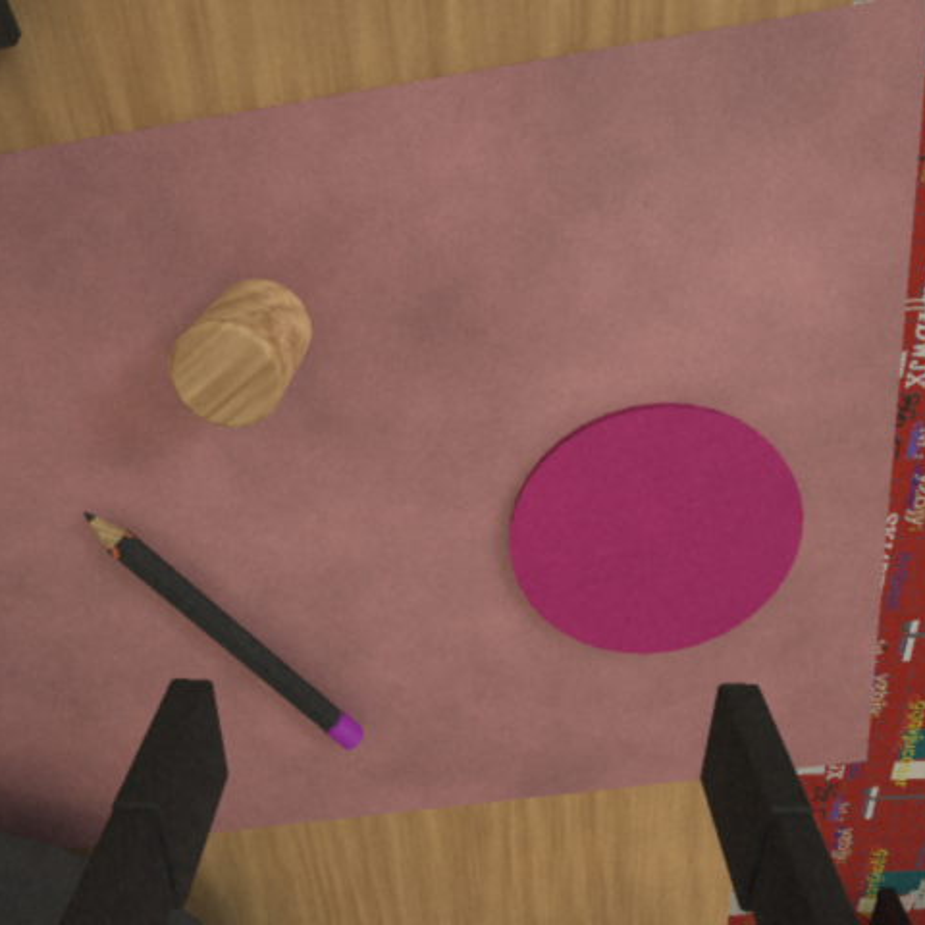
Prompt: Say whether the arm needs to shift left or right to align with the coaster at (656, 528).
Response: Right

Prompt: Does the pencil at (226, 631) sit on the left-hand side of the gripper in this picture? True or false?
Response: True

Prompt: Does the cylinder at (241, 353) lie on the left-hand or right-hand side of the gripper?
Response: Left

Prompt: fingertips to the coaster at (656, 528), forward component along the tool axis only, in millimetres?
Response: Roughly 136 millimetres

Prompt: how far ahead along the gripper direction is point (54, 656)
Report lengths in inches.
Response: Roughly 5.6 inches

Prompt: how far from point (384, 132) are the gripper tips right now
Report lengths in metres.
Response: Roughly 0.162 metres

